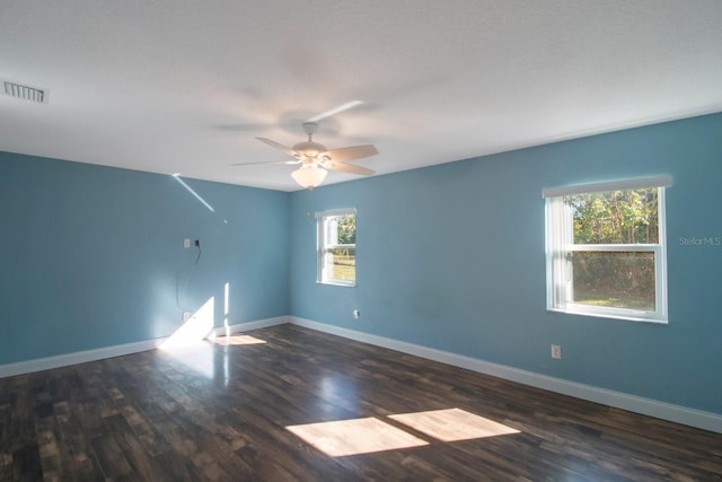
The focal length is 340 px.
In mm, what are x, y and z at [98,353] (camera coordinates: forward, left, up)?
(4117, 3170, -1364)

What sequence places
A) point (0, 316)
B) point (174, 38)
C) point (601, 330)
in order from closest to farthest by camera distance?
point (174, 38) → point (601, 330) → point (0, 316)

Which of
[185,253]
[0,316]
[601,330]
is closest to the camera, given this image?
[601,330]

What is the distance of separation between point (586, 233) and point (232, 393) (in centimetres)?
360

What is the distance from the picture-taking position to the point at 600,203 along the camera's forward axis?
10.1 feet

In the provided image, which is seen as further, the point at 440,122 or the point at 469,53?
the point at 440,122

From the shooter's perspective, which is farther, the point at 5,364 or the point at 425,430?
the point at 5,364

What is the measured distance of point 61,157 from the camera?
12.7 ft

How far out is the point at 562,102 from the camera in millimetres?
2379

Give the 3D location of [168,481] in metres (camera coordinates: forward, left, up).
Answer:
(2.00, 1.13, -1.41)

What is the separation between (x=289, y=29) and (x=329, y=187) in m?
3.88

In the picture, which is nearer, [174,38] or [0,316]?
[174,38]

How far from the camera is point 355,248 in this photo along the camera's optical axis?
507 centimetres

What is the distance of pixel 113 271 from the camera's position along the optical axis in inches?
168

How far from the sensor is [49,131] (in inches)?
116

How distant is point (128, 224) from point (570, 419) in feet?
17.1

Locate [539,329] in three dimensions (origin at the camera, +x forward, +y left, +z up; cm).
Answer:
(331, -174, -86)

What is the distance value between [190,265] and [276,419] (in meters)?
3.04

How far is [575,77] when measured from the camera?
2031 mm

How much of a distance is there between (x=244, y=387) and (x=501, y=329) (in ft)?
8.74

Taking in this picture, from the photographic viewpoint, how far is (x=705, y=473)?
2043 millimetres

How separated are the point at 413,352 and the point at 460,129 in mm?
2747

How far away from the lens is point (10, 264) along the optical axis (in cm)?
364
